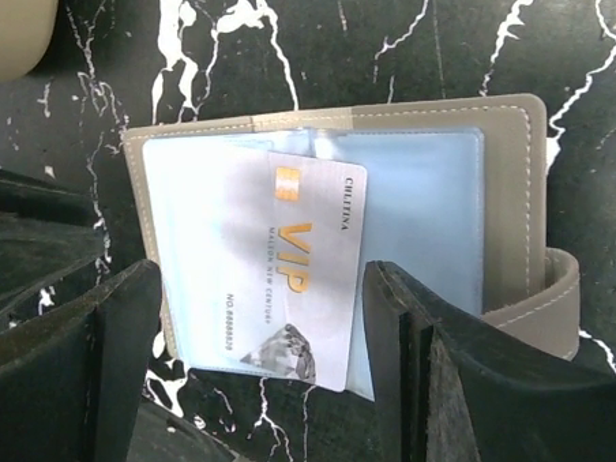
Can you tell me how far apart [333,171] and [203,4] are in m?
0.081

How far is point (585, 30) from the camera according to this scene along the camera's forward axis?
0.475ft

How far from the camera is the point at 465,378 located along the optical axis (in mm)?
72

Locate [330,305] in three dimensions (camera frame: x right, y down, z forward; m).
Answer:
(0.008, 0.026, 0.191)

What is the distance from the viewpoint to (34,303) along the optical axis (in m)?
0.292

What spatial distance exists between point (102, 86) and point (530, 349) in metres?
0.203

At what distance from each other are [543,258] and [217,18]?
0.137 m

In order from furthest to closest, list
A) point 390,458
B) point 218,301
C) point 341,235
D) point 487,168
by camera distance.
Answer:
1. point 218,301
2. point 341,235
3. point 487,168
4. point 390,458

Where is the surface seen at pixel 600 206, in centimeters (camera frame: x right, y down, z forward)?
(8.4, -0.7, 15.6)

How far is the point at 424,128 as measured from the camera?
0.524 feet

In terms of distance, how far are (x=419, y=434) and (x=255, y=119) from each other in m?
0.131

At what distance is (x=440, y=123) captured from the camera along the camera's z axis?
15.8 cm

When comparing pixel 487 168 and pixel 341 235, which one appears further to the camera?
pixel 341 235

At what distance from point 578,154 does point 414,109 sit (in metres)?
0.048

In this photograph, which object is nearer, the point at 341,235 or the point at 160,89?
the point at 341,235

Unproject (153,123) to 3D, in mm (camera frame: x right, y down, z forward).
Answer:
(-64, -45, 219)

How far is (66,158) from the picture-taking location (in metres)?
0.248

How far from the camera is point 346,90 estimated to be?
0.179m

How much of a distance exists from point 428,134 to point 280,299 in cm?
8.1

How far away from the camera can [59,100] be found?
0.783 ft

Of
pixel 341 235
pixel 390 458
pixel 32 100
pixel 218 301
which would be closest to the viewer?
pixel 390 458

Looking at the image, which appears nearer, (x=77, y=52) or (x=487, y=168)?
(x=487, y=168)

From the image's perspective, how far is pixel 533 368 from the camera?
2.86 inches
